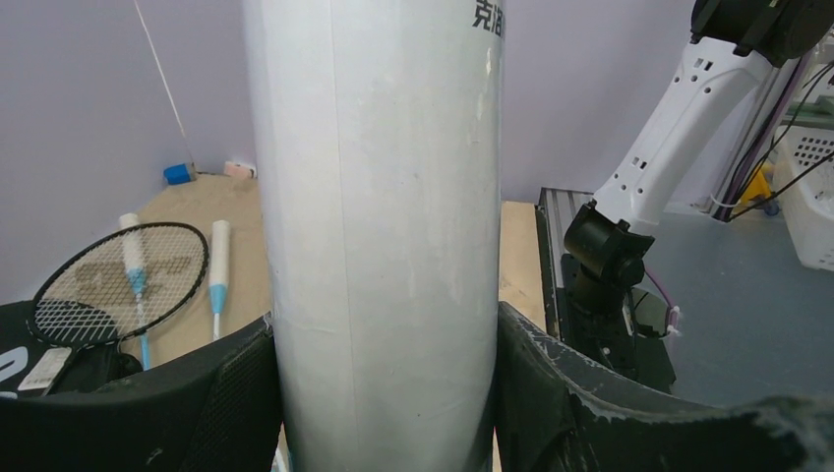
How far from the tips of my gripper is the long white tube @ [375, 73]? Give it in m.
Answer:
That's about 0.090 m.
